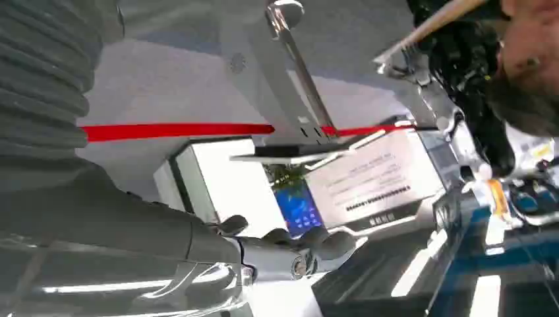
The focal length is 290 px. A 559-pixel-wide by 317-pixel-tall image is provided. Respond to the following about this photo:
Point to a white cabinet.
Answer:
(218, 182)

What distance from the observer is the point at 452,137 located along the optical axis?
128.3 cm

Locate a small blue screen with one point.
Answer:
(299, 210)

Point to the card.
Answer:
(438, 18)

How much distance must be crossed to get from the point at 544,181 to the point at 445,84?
0.60m

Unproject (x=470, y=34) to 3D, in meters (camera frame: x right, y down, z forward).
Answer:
(0.931, -0.615, 1.381)

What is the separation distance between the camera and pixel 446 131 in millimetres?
1278

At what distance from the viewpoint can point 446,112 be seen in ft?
4.32

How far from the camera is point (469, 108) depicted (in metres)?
1.30

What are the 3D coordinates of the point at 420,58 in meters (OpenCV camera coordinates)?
(0.736, -0.535, 1.486)

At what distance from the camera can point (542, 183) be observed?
1.21 metres

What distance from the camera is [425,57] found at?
148.4 centimetres

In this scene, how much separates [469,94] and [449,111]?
130mm

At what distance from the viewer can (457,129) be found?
126.3cm

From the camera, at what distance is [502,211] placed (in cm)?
127.4
